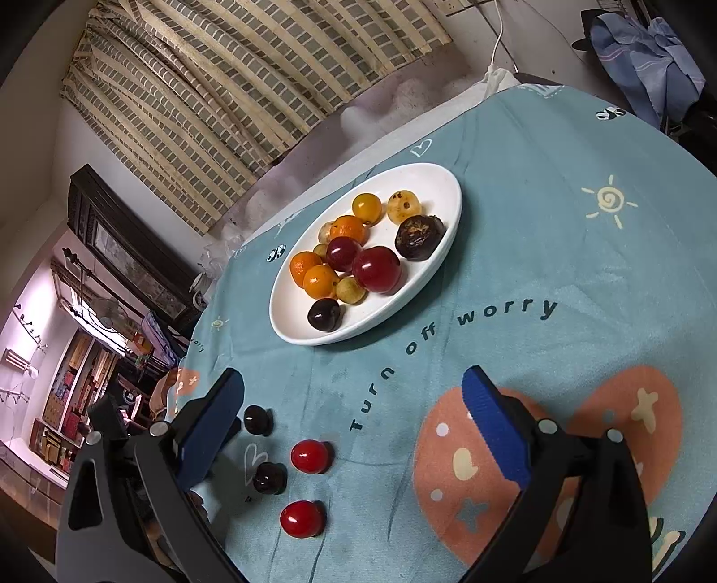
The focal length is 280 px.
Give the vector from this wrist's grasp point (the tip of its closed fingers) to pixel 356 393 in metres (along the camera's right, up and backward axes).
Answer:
(0.000, -0.043, -0.079)

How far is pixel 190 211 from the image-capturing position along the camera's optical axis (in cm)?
121.4

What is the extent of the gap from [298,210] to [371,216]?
1.129ft

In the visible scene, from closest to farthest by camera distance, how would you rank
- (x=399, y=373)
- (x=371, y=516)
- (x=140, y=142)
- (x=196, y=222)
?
(x=371, y=516) < (x=399, y=373) < (x=140, y=142) < (x=196, y=222)

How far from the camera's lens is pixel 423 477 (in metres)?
0.132

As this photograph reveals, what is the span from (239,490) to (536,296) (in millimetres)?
324

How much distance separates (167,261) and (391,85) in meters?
1.537

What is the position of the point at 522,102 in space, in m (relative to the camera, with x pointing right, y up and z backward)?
(0.222, 0.253, -0.250)

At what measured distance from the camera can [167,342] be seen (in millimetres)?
1683

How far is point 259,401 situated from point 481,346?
0.249 metres

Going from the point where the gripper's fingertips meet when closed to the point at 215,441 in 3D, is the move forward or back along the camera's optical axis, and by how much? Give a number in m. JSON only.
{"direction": "back", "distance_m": 0.053}

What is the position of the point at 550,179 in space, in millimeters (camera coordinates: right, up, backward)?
(163, 95, -173)

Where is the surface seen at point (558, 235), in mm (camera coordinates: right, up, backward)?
(141, 40, -150)

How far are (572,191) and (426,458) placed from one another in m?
0.214

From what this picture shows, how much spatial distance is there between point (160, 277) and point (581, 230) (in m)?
1.822

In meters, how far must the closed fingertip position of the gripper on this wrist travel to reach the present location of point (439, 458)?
0.077

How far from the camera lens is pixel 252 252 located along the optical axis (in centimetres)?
66.4

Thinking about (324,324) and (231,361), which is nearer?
(324,324)

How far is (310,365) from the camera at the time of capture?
10.50 inches

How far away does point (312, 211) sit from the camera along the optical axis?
549 mm

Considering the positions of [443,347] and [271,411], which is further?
[271,411]

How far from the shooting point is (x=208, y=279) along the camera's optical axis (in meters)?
1.103

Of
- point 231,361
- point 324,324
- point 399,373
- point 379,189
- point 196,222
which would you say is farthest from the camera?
point 196,222

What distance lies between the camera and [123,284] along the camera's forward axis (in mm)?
1481

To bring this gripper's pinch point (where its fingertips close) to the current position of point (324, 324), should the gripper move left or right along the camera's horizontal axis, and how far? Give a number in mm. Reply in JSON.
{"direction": "left", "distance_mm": 30}

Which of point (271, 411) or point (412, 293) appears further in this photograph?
point (271, 411)

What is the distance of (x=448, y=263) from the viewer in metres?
0.225
